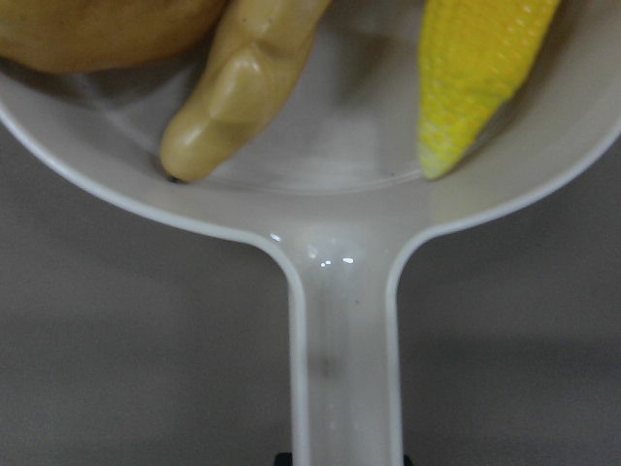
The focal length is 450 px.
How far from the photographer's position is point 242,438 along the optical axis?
0.22 m

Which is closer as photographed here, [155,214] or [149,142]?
[155,214]

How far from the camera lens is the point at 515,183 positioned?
0.472 feet

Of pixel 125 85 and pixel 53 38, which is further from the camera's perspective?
pixel 125 85

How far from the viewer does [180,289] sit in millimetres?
198

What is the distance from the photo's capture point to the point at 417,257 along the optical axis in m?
0.21

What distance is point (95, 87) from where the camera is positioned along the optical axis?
6.62 inches

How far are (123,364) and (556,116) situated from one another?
203mm

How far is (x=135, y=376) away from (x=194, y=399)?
0.095ft

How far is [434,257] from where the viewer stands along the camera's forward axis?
8.26 inches

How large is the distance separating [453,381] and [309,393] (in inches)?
4.68

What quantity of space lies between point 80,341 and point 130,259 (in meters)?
0.04

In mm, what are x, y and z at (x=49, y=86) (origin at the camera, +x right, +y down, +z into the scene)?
(-89, -51, 153)

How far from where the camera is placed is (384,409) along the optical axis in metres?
0.14

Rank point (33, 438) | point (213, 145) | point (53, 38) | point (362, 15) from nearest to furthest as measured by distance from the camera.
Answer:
point (53, 38), point (213, 145), point (362, 15), point (33, 438)

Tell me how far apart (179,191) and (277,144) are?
1.81 inches

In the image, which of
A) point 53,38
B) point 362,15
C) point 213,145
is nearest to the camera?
point 53,38

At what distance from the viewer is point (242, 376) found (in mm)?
212

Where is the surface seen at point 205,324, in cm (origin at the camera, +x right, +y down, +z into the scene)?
(-4.8, 4.0, 20.3)

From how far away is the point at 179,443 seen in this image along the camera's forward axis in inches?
8.46

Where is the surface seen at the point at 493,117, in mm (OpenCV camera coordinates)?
(76, -49, 189)

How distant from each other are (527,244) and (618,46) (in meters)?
0.09

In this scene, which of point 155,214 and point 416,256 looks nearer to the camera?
point 155,214
